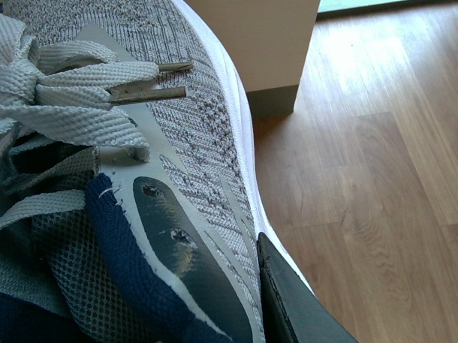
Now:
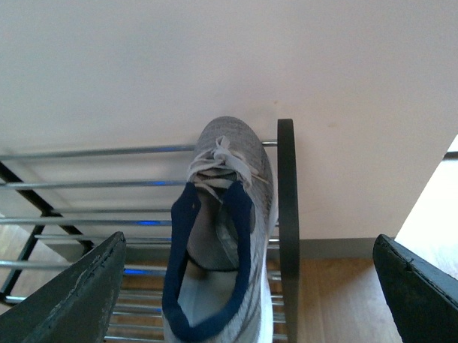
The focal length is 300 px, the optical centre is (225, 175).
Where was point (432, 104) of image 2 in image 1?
out of view
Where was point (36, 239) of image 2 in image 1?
out of view
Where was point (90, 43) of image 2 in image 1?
out of view
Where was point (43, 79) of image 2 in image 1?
out of view
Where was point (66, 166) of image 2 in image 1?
out of view
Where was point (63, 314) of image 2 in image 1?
on the gripper
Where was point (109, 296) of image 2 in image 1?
on the gripper
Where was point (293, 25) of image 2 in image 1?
out of view
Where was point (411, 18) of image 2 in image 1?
out of view
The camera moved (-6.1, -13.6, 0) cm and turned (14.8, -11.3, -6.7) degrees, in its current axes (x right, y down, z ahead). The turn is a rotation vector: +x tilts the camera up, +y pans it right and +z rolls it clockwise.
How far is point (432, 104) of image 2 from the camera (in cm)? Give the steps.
Same point in image 1: out of view, so can't triangulate
Estimated depth ≈ 38.7 cm
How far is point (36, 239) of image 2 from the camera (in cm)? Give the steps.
Same point in image 1: out of view, so can't triangulate
Estimated depth ≈ 56.3 cm
